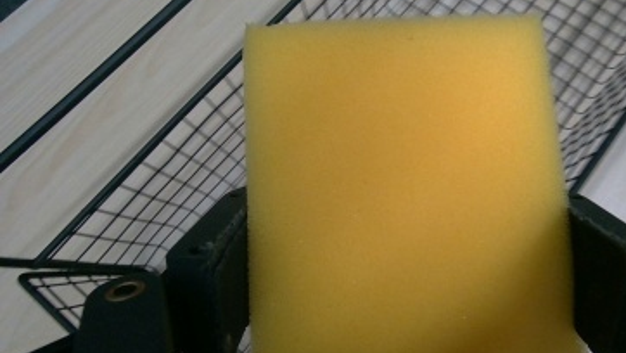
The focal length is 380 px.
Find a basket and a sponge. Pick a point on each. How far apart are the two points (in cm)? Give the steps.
Basket: at (173, 199), depth ≈ 22.9 cm
Sponge: at (407, 208), depth ≈ 7.8 cm
Gap across the image ≈ 12.6 cm
Depth gap = 22.9 - 7.8 = 15.1 cm
Straight-line distance = √(gap across the image² + depth gap²) = √(12.6² + 15.1²) = 19.7 cm
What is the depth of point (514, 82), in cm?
8.2
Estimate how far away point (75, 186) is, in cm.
23.4
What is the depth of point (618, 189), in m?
0.23
